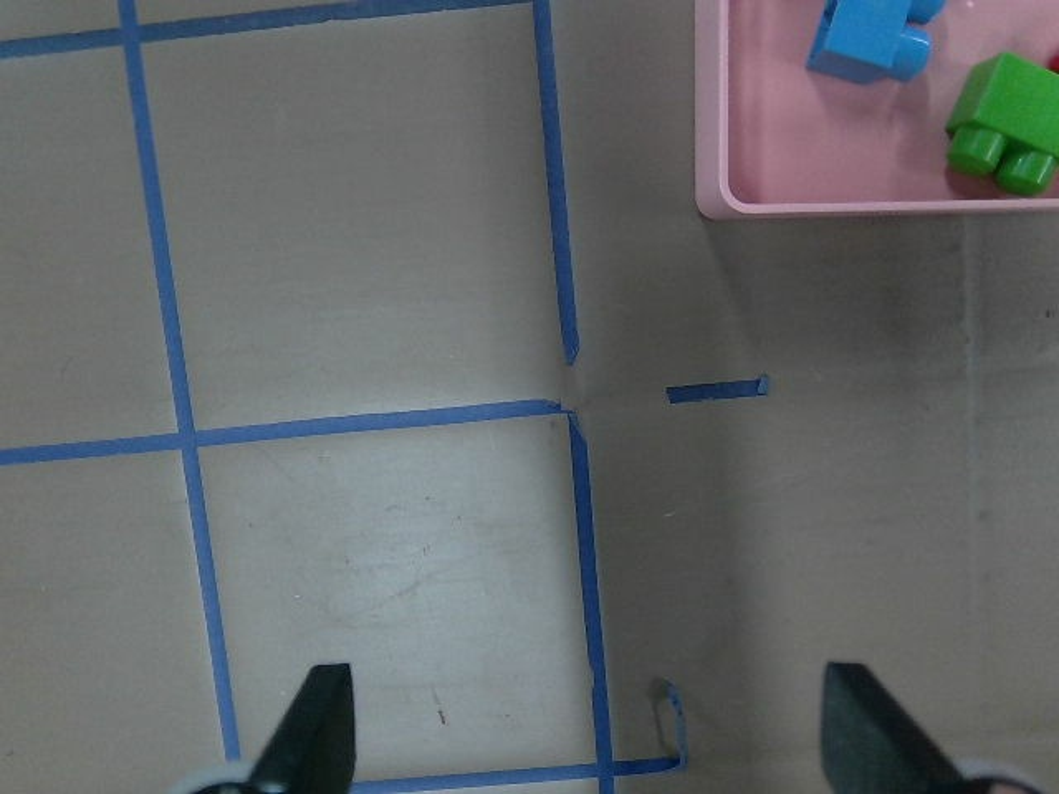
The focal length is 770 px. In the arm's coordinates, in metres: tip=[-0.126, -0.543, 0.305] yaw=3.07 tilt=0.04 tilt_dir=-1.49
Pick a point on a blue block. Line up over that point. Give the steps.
Blue block: pixel (866, 42)
Spot straight below the gripper: (561, 456)
Error right in the picture ≈ 0.164 m
Error up in the picture ≈ 0.226 m
Picture right, in the arm's axes = (cos(yaw), sin(yaw)) = (cos(3.07), sin(3.07)) = (-0.997, 0.072)
Picture up, in the arm's axes = (-sin(yaw), cos(yaw)) = (-0.072, -0.997)
Move = error right × picture right + error up × picture up = 0.164 × (-0.997, 0.072) + 0.226 × (-0.072, -0.997) = (-0.180, -0.214) m
New position = tip + move = (-0.126, -0.543) + (-0.180, -0.214) = (-0.306, -0.757) m
Distance to move = √((-0.180)² + (-0.214)²) = 0.280 m
Lined up already (within 0.02 m)? 0.280 ≥ 0.02, so no
